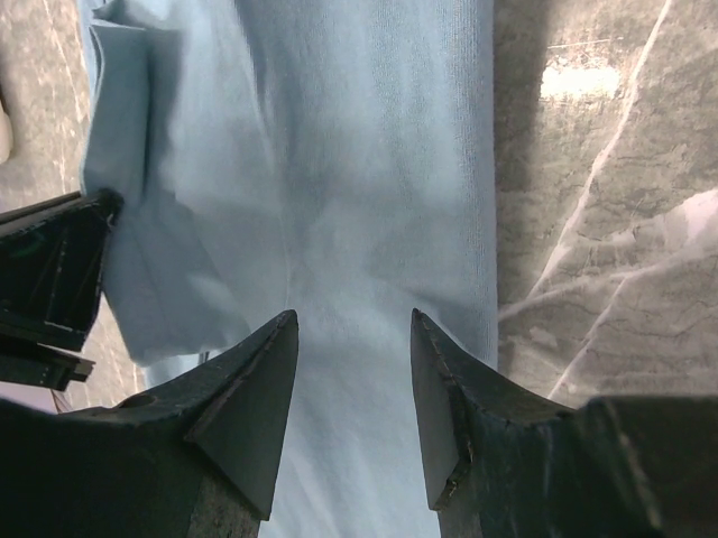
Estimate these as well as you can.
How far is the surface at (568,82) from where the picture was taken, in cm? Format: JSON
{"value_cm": 11.6}
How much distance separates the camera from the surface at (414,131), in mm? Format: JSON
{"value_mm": 144}
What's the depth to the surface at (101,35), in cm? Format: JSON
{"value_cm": 21.0}
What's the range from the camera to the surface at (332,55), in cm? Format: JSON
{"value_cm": 15.5}
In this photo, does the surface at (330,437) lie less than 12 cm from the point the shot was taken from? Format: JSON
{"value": false}
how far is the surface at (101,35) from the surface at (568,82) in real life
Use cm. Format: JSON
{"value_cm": 21.3}
